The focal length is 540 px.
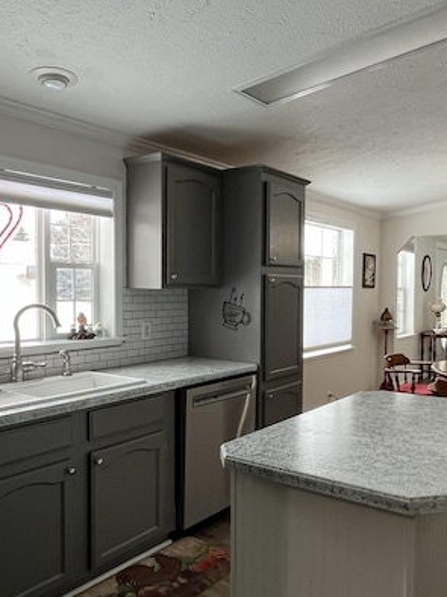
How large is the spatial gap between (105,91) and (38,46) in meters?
0.49

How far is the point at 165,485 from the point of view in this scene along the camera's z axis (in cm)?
291

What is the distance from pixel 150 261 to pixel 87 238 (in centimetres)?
46

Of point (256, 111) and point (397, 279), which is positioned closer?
point (256, 111)

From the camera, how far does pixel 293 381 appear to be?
12.5 feet

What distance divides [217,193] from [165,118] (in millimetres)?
626

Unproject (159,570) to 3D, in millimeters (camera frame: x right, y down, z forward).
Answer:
(-299, 1351, 2681)

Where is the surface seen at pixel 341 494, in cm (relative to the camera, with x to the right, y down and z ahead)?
(31, 50, 133)

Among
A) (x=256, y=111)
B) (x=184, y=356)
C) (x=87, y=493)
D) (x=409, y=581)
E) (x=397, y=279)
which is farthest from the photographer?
(x=397, y=279)

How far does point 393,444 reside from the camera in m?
1.65

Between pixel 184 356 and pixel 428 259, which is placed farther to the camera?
pixel 428 259

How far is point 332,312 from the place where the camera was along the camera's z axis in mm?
5623

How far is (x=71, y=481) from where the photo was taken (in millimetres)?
2446

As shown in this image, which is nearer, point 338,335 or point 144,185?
point 144,185

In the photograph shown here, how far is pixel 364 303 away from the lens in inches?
242

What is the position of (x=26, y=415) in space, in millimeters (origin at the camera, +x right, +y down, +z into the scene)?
(-770, 472, 2234)

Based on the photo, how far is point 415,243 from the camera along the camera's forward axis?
7.62m

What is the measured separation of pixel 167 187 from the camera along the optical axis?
130 inches

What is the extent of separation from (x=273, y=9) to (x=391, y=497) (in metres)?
1.87

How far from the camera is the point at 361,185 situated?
5.10 metres

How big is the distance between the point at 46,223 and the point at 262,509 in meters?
2.29

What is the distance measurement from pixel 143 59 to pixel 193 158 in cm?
151

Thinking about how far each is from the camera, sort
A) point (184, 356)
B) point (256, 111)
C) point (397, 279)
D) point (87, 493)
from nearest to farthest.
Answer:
point (87, 493) < point (256, 111) < point (184, 356) < point (397, 279)
